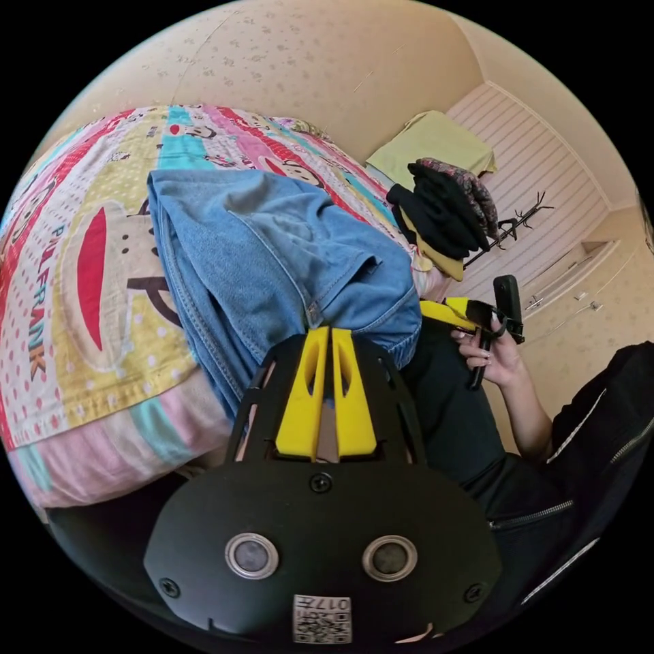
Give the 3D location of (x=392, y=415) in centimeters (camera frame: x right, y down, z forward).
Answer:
(2.6, 3.3, 7.1)

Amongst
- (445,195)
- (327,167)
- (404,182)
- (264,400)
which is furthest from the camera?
(404,182)

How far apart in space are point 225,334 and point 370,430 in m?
0.130

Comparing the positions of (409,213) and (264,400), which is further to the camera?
(409,213)

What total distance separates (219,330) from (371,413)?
12.9 cm

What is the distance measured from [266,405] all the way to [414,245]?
29.42 inches

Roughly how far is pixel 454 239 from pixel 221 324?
853mm

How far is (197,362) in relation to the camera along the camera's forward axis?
0.446 feet

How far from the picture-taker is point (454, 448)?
302 millimetres

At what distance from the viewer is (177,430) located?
0.395ft

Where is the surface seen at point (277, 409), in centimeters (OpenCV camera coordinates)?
(-2.1, 3.0, 7.3)

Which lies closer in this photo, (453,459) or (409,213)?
(453,459)

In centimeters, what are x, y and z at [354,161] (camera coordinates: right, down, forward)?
(22.0, -148.7, 125.1)

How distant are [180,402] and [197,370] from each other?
0.106 feet

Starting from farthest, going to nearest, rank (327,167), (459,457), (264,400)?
1. (327,167)
2. (459,457)
3. (264,400)

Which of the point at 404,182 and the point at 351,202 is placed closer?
the point at 351,202

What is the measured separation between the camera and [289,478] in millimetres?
47

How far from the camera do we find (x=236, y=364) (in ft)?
0.483

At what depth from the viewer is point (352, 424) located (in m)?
0.069

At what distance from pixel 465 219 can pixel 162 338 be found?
893 mm

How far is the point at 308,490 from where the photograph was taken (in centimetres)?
4.4

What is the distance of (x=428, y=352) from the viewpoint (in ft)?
1.401

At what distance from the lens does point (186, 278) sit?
132 mm
